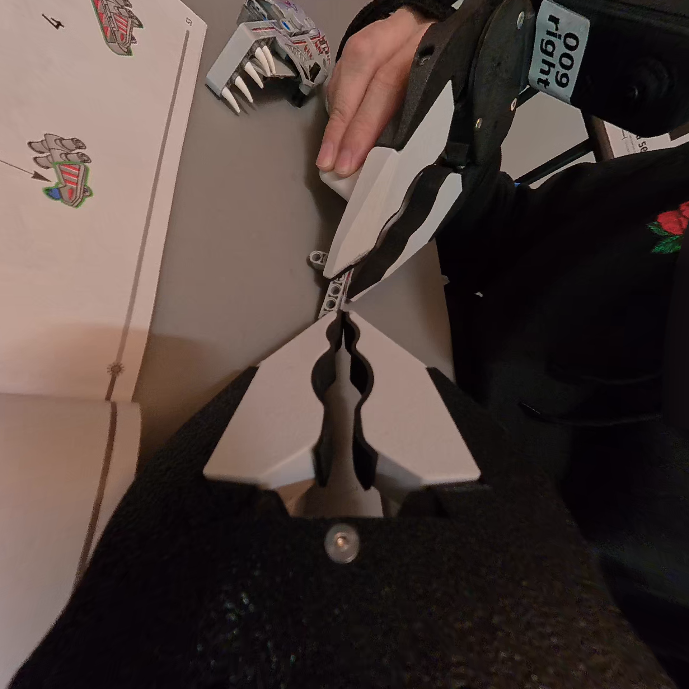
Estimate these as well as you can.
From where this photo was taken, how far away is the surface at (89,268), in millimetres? 90 millimetres from the camera.
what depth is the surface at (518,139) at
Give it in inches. 84.3 inches.
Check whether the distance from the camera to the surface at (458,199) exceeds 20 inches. no
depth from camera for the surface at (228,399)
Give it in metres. 0.084 metres, roughly.
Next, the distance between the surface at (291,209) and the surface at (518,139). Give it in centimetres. Estimated: 278.2 centimetres.
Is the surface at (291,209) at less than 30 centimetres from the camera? yes
